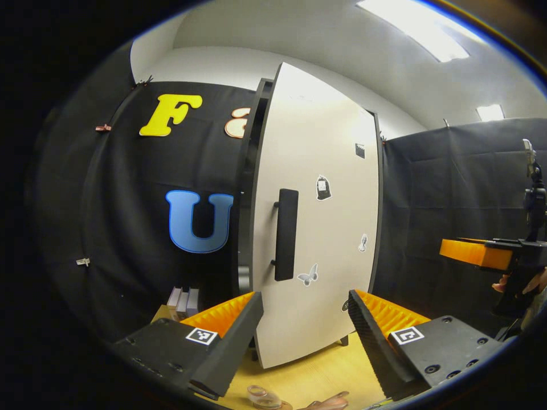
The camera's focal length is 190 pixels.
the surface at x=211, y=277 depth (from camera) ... 0.762 meters
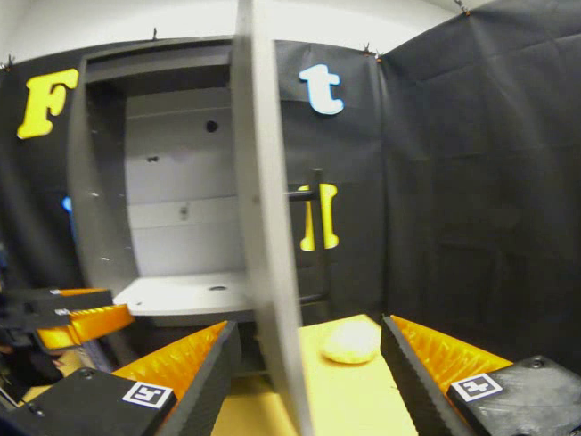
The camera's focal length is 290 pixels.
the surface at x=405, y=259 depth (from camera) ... 1.113 meters
